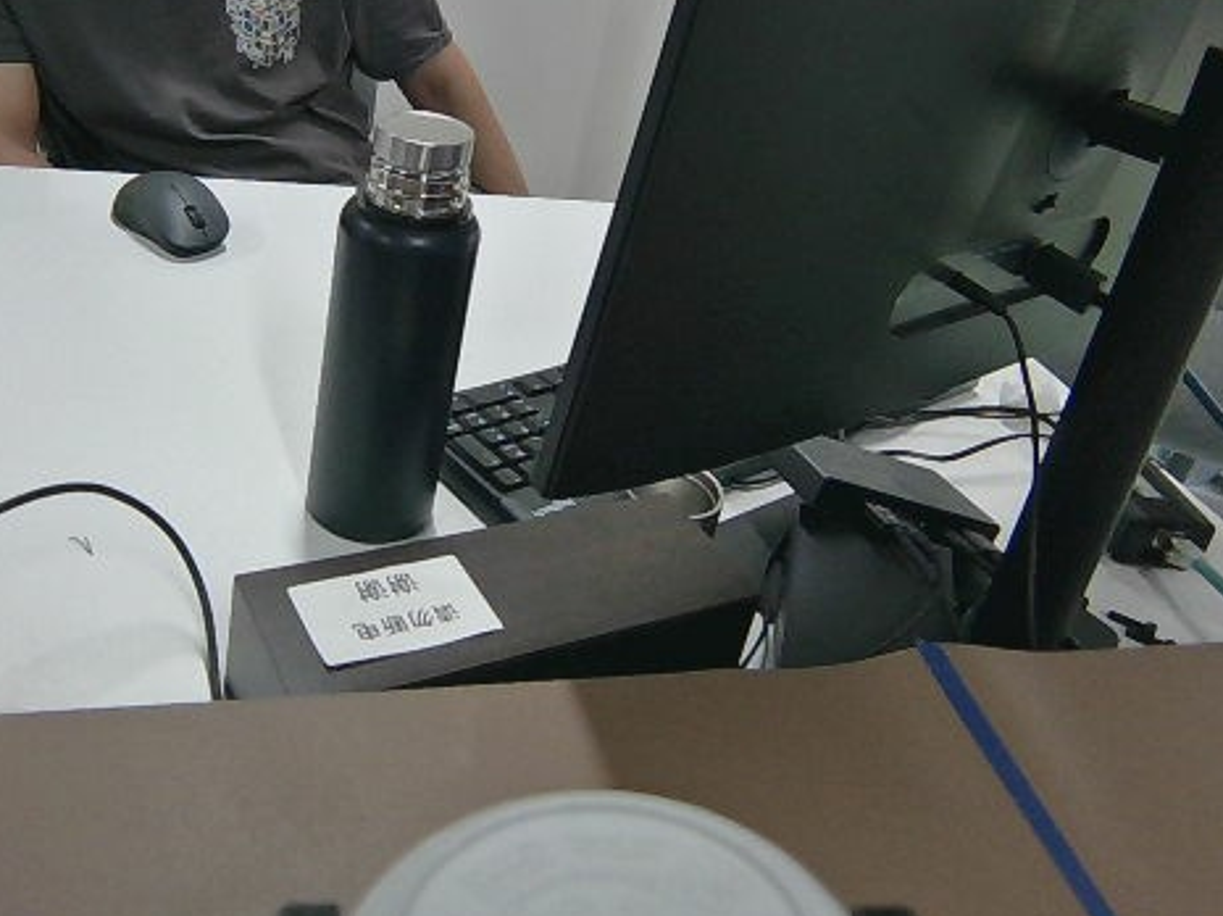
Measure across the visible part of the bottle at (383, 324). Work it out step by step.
Actual span ≈ 6.5 cm
Edges: (331, 315), (460, 338)
Span in pixels = √((460 - 331)² + (338 - 315)²) = 131 px
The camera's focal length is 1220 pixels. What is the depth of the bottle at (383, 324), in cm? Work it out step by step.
Depth = focal length · actual span / span in pixels = 1220 · 6.5 / 131 = 60.5 cm
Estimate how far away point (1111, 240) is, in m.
0.65
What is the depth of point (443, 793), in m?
0.39
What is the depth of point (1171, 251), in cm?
52.1
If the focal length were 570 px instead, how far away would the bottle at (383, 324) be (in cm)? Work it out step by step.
Depth = focal length · actual span / span in pixels = 570 · 6.5 / 131 = 28.3 cm
